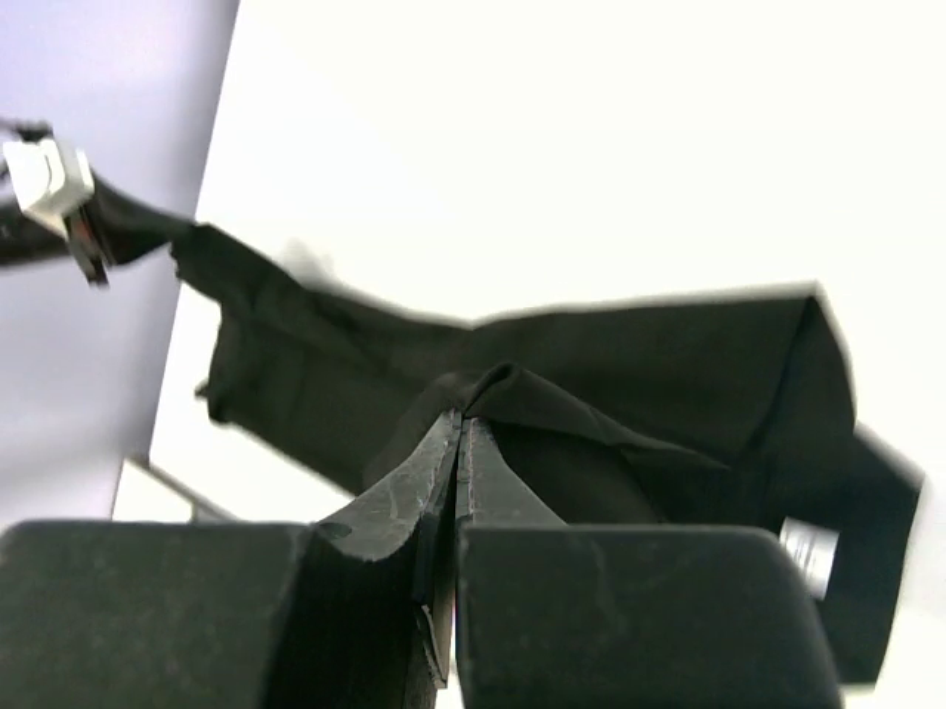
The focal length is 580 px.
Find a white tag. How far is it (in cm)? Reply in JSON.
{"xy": [809, 545], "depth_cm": 37.1}
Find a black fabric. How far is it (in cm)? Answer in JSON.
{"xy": [704, 412], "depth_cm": 41.1}
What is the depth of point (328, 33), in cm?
69.3
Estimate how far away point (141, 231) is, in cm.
53.7
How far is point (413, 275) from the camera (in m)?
0.582
